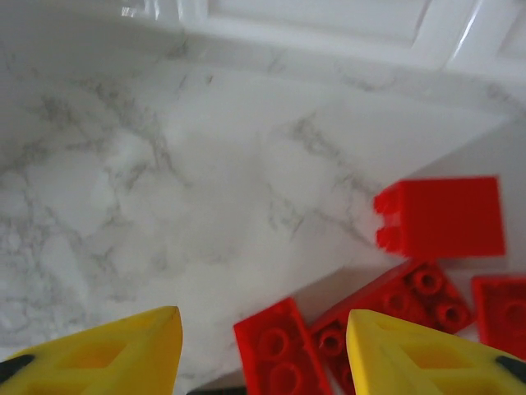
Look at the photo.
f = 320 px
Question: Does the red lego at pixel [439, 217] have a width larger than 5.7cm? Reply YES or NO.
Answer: NO.

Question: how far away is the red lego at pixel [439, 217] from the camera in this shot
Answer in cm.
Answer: 12.7cm.

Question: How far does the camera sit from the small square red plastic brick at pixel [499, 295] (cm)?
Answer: 12.9cm.

